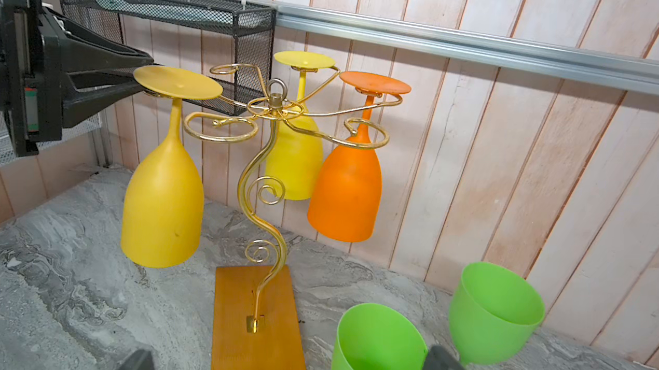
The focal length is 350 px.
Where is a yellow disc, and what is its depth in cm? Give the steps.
Position in the image: (168, 80)
Edges: (134, 76), (222, 90)
Size in pixels = sqrt((222 - 134)^2 + (90 - 76)^2) = 89 px
True size: about 7.5 cm
Depth = focal length * true size / size in pixels = 350 * 7.5 / 89 = 29.5 cm
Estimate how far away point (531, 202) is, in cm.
51.9
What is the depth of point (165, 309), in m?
0.526
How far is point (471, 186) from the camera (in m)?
0.549
